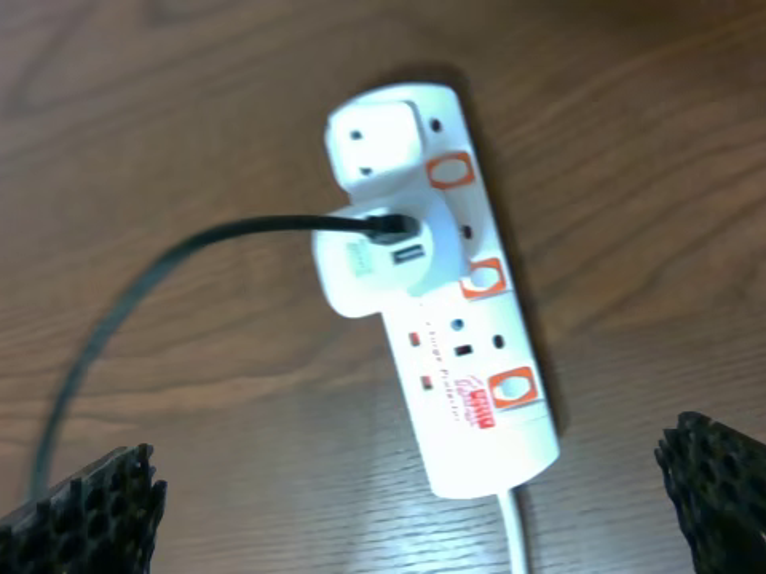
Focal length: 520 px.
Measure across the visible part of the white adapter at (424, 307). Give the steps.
Actual size ≈ 20.4 cm
Endpoints: (361, 96), (480, 494)
Size in the image = √((480 − 361)² + (494 − 96)²) = 415 px
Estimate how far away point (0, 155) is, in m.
0.375
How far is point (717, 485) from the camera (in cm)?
7.9
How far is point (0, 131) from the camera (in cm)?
37.4
